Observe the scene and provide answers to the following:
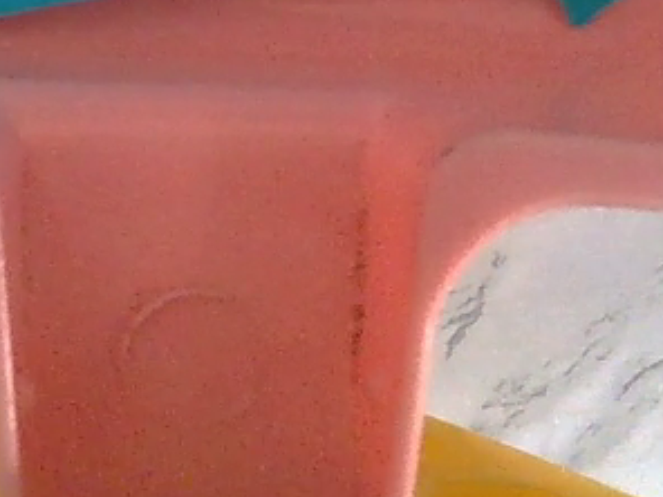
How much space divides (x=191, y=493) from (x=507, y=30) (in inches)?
1.65

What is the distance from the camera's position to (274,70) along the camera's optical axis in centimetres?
6.1

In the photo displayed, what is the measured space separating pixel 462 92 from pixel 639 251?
6.8 centimetres

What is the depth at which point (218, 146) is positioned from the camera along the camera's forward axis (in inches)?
2.10

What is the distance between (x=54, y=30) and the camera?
0.211ft

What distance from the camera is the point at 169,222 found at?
0.054 metres

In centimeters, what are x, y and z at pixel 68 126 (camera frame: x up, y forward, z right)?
(0.7, 5.2, -1.6)

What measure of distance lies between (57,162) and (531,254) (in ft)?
0.254

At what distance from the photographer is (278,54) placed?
0.063 meters

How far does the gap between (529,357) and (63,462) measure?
0.274 ft

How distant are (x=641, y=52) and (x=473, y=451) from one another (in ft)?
0.125

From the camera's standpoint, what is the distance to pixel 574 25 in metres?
0.071

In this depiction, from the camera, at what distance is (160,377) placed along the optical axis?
0.057 m

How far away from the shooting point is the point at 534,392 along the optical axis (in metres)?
0.132

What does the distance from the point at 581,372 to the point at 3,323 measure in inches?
3.81

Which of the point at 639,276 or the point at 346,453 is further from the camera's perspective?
the point at 639,276

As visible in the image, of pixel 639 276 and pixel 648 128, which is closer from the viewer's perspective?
pixel 648 128

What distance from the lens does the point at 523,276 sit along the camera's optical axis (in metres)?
0.119

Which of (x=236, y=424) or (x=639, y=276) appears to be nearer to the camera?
(x=236, y=424)

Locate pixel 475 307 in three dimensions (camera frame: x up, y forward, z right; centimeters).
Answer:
(-0.7, 12.0, 1.8)

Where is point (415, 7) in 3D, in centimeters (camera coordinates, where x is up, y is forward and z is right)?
(1.9, 7.0, 0.7)
